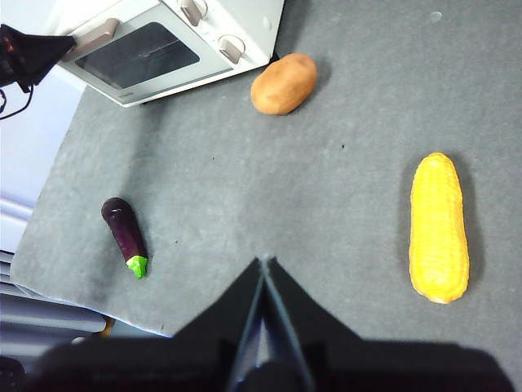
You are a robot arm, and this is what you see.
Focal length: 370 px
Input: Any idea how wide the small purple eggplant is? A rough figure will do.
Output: 4 centimetres
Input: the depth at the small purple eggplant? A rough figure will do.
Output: 56 centimetres
